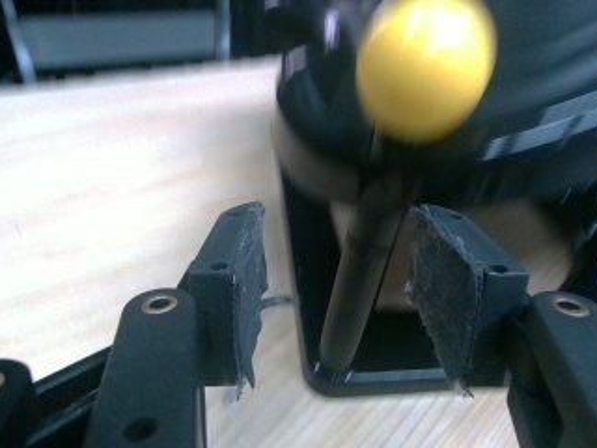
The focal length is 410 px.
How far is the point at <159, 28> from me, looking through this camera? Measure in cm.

161.2

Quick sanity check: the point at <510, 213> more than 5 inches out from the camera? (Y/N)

Y

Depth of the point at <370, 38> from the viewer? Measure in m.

0.093

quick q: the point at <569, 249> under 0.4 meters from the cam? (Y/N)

Y

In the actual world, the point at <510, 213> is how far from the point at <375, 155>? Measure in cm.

23.0

